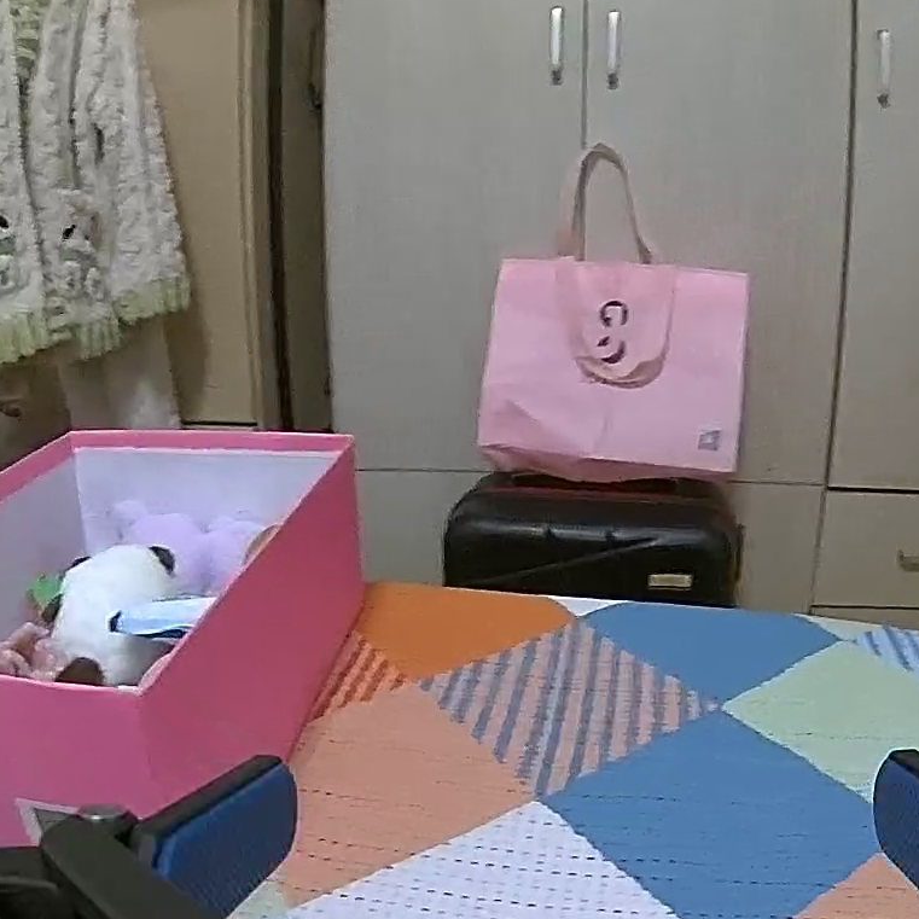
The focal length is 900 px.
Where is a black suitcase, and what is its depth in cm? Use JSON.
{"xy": [589, 544], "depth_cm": 105.7}
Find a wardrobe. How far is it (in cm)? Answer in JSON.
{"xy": [704, 82], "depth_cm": 104.1}
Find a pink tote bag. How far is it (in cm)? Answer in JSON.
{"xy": [616, 366], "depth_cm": 108.2}
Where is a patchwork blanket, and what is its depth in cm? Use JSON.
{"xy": [597, 808], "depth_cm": 39.0}
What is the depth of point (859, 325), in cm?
116.0
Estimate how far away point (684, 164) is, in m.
1.087
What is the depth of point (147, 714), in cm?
26.5
